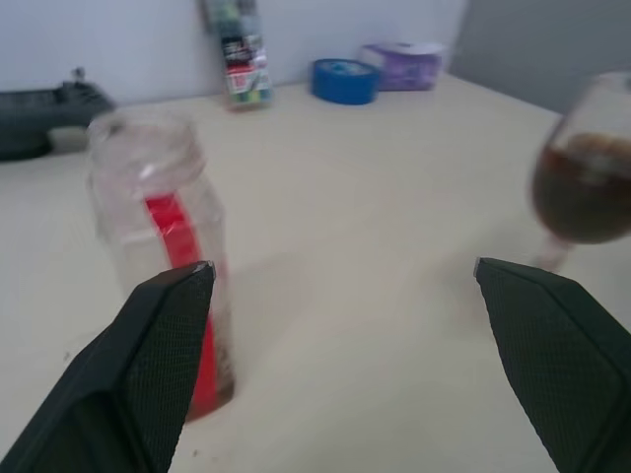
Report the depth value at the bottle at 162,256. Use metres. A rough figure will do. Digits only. 0.15
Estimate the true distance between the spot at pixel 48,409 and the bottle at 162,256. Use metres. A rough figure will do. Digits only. 0.10
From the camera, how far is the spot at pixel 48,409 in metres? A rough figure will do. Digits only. 0.06
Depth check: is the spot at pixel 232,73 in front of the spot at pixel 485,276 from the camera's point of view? no
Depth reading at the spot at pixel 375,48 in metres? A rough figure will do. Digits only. 0.71
